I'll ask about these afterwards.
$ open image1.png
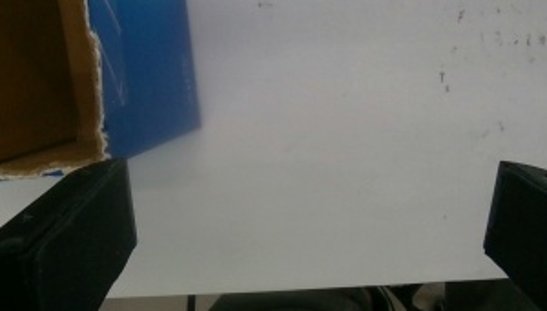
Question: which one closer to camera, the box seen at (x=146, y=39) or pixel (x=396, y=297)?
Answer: The box seen at (x=146, y=39), I think.

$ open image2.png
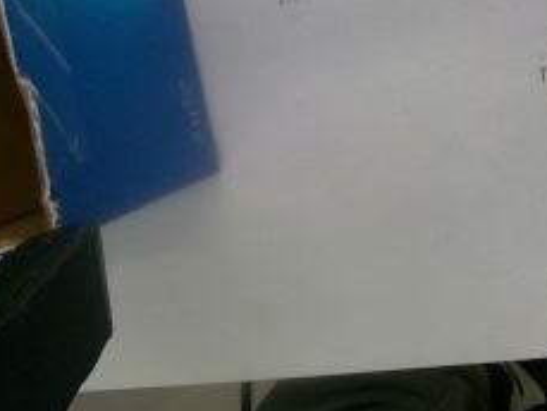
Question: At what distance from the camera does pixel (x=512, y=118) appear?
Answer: I'd say 27.6 centimetres.

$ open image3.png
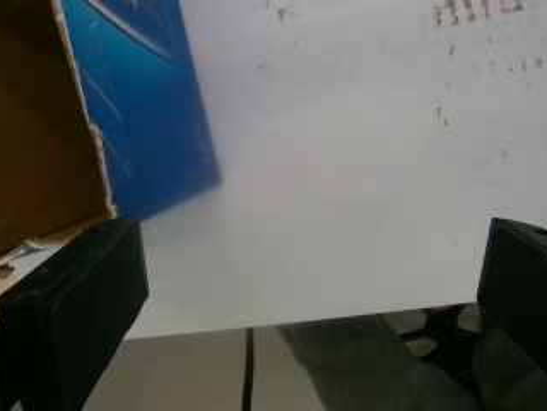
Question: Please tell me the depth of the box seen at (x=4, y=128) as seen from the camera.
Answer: Around 22.2 centimetres.

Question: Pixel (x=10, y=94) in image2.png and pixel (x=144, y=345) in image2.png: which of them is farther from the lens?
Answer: Farther: pixel (x=144, y=345) in image2.png

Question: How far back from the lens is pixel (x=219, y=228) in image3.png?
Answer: I'd say 33.1 centimetres.

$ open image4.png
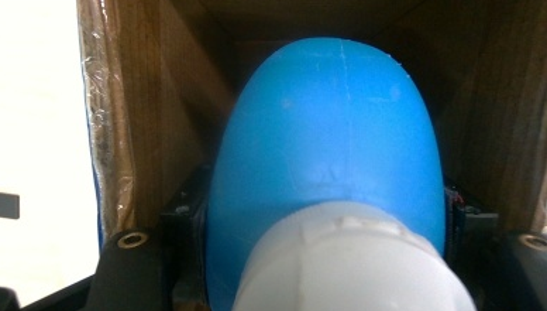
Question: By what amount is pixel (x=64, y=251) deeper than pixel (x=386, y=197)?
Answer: 19.6 centimetres.

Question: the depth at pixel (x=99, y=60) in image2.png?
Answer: The camera is 18.6 centimetres from pixel (x=99, y=60) in image2.png.

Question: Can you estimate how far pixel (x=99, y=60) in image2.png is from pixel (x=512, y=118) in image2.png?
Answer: They're about 21.1 centimetres apart.

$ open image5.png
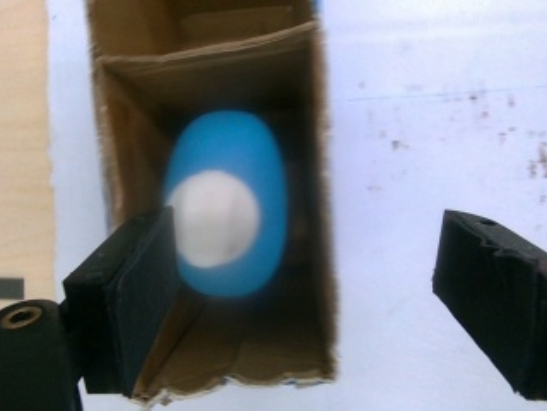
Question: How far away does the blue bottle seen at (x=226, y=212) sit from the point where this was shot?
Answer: Approximately 12.9 centimetres.

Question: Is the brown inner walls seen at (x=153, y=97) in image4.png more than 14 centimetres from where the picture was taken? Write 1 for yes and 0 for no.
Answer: 0

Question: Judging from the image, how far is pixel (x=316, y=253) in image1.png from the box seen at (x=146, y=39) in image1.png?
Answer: About 21.0 centimetres, straight-line.

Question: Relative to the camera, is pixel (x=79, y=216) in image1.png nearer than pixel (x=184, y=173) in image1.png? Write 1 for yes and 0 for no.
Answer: 1

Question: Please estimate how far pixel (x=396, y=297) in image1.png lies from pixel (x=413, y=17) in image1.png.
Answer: The distance is about 61.0 centimetres.

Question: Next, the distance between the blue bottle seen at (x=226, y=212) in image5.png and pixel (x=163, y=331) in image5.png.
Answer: Around 11.7 centimetres.

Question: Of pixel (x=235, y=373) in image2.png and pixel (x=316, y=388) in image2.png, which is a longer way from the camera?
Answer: Pixel (x=316, y=388) in image2.png lies farther out.

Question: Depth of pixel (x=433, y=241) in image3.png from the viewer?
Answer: I'd say 31.0 centimetres.

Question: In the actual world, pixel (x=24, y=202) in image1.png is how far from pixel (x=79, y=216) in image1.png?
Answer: Approximately 29.7 centimetres.

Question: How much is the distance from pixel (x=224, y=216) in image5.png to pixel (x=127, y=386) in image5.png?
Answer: approx 6.7 centimetres

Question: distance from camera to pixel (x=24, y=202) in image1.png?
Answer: About 31.6 centimetres.

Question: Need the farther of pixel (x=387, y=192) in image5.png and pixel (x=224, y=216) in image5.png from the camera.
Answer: Pixel (x=387, y=192) in image5.png lies farther out.

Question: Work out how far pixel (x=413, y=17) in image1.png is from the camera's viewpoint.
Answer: Maybe 28.8 centimetres.

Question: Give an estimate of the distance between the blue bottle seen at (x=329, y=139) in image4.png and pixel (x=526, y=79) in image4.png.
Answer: It's about 5.0 centimetres.

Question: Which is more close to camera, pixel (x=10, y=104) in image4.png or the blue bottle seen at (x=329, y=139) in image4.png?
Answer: Closer: the blue bottle seen at (x=329, y=139) in image4.png

